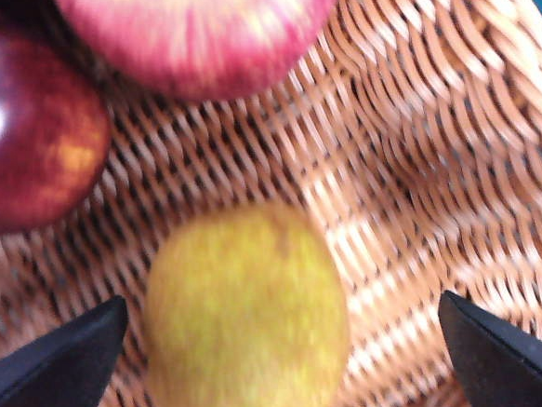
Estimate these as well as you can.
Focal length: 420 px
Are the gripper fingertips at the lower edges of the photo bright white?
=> No, they are dark.
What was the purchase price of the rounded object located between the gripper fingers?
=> The photo cannot show its price.
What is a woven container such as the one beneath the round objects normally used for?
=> It is normally used for holding, storing or carrying items.
Estimate how far from the lens the red apple at x=195, y=27 is. A rough figure will do.
=> About 84 mm from the camera.
The yellow-brown fruit at x=247, y=316 or the spot at x=66, y=222: which one is nearer the camera?
=> The yellow-brown fruit at x=247, y=316, I think.
